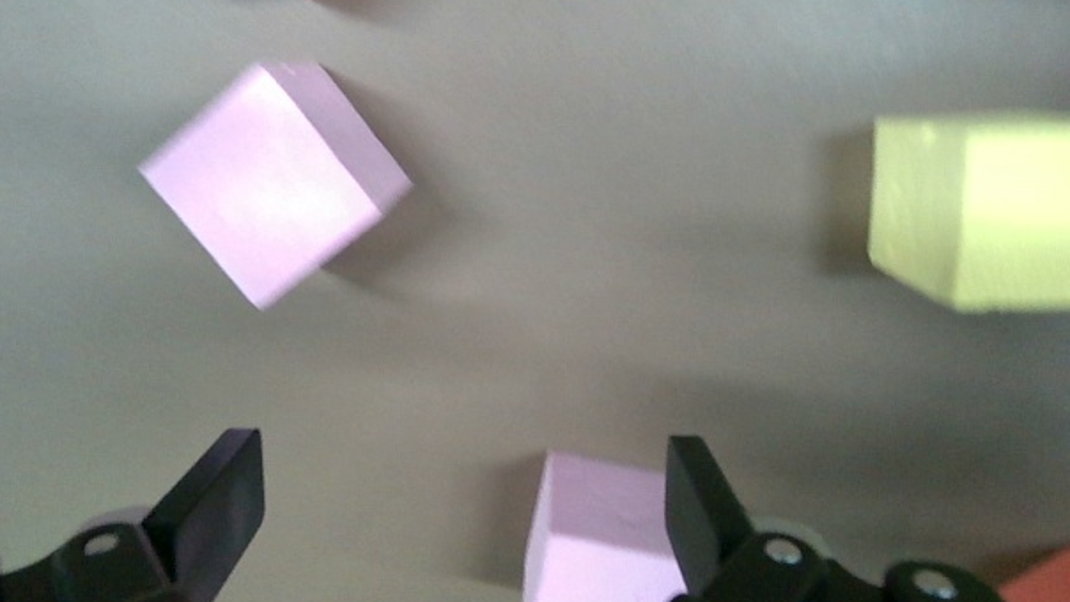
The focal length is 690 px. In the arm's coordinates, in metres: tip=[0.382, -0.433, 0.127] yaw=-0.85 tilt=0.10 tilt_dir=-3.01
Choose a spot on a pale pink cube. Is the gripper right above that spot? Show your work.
Pale pink cube: pixel (601, 542)
Spot straight below the gripper: (502, 300)
Offset right in the image ≈ 0.039 m
Offset up in the image ≈ -0.078 m
Image right, in the arm's axes = (cos(yaw), sin(yaw)) = (cos(-0.85), sin(-0.85)) = (0.660, -0.751)
Image up, in the arm's axes = (-sin(yaw), cos(yaw)) = (0.751, 0.660)
Move = offset right × image right + offset up × image up = 0.039 × (0.660, -0.751) + (-0.078) × (0.751, 0.660) = (-0.033, -0.081) m
Target = tip + move = (0.382, -0.433) + (-0.033, -0.081) = (0.349, -0.514) m
Length of the move = √((-0.033)² + (-0.081)²) = 0.087 m
Lined up (within 0.02 m)? 0.087 ≥ 0.02, so no
